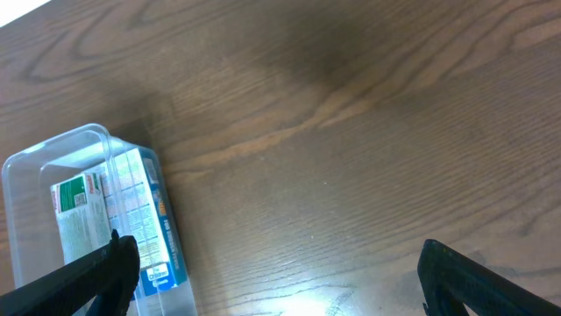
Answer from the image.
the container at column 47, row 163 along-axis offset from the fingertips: 0.21 m
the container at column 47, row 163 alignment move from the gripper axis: 0.26 m left, 0.07 m down
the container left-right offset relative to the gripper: 0.26 m left
